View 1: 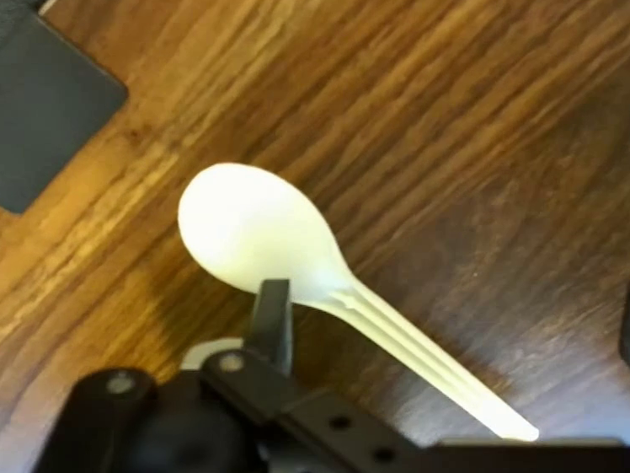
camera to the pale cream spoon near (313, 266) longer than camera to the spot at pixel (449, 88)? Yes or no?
yes
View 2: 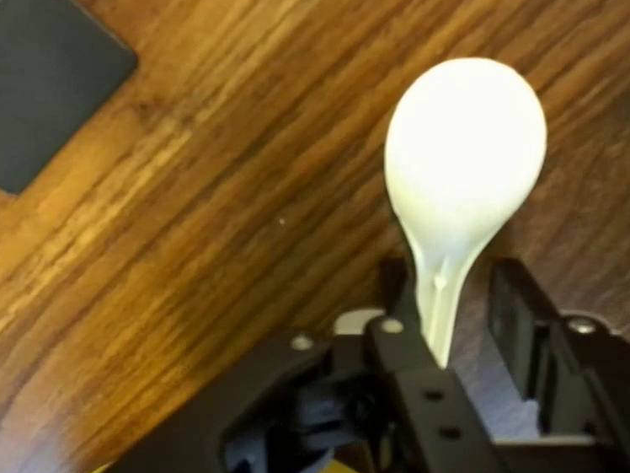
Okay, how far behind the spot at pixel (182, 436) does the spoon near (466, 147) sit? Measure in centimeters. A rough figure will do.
4
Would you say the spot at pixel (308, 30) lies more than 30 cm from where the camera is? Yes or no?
no
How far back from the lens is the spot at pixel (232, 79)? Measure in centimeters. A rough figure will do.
14
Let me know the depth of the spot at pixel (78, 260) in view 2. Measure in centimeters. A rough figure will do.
17
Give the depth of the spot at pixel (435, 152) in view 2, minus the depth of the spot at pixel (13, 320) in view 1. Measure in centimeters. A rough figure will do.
-5
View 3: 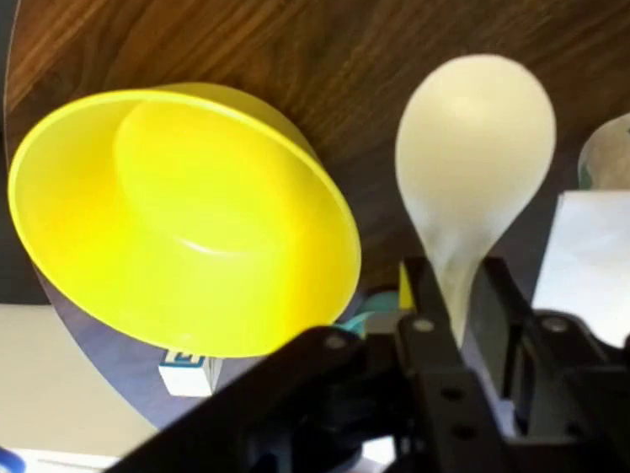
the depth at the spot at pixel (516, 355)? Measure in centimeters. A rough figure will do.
13
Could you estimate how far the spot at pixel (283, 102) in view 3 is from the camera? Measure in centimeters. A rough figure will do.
32
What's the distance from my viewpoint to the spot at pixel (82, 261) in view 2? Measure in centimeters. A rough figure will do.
17
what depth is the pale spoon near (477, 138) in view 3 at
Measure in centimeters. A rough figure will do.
16
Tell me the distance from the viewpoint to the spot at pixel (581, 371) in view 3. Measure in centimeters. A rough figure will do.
10
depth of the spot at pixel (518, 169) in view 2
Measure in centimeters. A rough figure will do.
14
